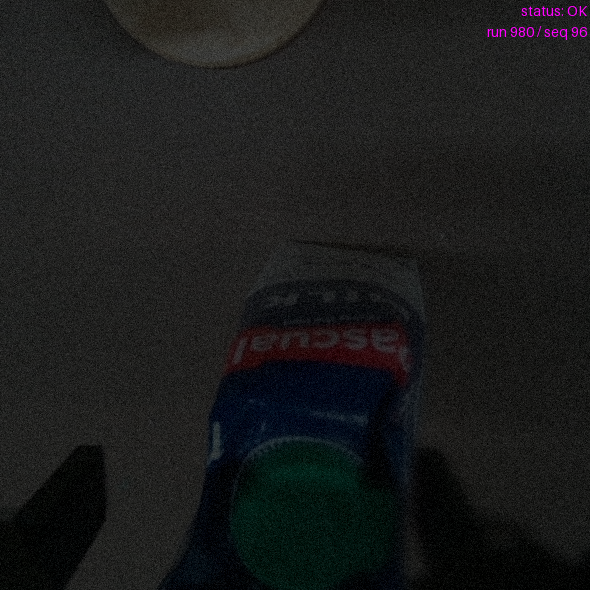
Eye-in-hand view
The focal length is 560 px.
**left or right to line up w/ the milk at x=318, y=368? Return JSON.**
{"answer": "right"}

